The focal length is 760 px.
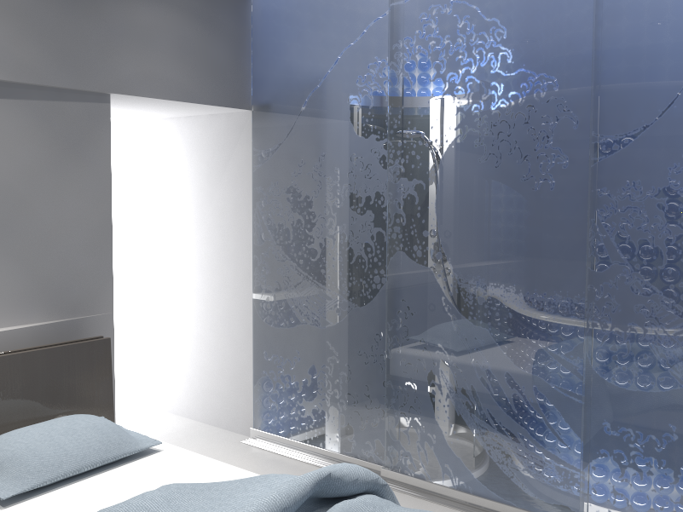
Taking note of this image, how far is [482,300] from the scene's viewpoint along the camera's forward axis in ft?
11.6

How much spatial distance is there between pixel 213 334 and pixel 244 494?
225 centimetres

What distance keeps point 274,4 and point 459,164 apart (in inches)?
61.4

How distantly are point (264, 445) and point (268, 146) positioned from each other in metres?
1.77

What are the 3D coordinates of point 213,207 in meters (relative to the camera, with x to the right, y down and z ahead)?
(-0.81, -0.31, 4.79)

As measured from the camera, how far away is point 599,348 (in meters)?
3.16

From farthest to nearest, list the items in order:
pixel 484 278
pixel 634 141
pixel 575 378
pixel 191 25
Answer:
pixel 191 25 > pixel 484 278 > pixel 575 378 > pixel 634 141

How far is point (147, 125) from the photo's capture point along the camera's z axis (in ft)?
17.0

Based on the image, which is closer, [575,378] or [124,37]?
[575,378]

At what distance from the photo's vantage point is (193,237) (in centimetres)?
494

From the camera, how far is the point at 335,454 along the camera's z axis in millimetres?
4221

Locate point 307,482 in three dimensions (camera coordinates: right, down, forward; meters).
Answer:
(-0.11, 0.73, 2.45)

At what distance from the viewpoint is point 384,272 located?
3925 millimetres

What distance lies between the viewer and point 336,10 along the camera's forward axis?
4.02 metres

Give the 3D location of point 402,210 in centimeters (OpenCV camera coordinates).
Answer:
(31, -23, 380)

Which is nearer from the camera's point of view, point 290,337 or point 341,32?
point 341,32

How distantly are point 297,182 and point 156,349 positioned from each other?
1777mm

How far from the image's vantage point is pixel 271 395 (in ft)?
14.9

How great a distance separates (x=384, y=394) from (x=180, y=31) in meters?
2.23

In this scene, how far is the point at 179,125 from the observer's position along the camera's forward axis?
4.96 metres

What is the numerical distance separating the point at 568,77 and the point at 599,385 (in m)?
1.32

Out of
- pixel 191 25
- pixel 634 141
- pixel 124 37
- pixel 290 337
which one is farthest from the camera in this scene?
pixel 290 337

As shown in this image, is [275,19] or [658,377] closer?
[658,377]
